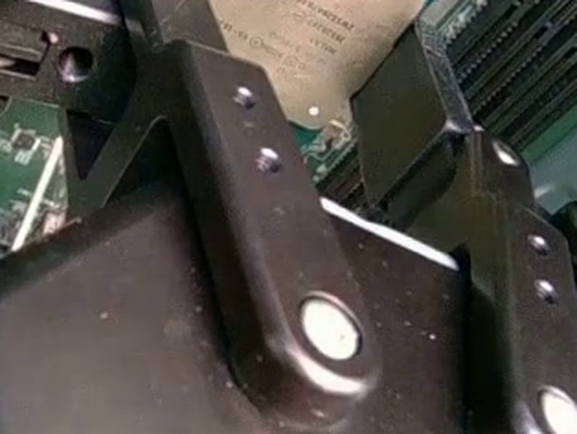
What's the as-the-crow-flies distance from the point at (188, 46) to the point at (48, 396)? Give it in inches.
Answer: roughly 1.9 in
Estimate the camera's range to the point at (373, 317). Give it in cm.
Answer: roughly 7.7 cm
